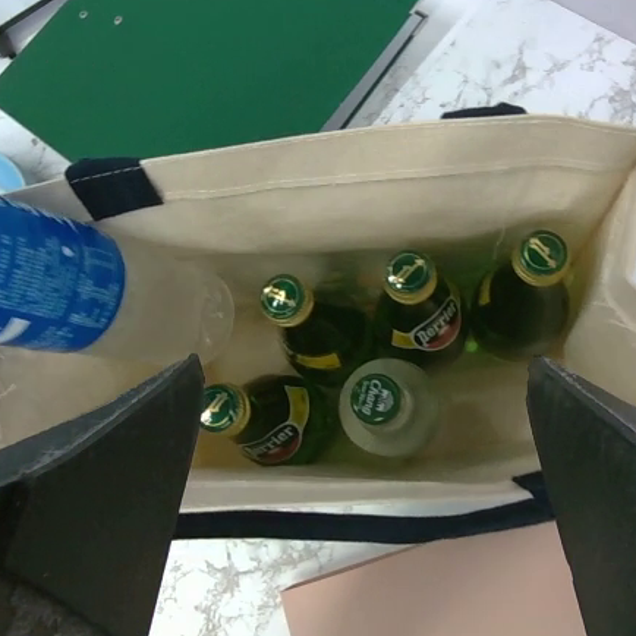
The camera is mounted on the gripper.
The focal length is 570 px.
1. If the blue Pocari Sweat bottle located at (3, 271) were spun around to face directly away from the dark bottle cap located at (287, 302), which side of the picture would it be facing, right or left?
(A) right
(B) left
B
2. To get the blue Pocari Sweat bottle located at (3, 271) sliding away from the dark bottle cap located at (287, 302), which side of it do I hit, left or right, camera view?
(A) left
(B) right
B
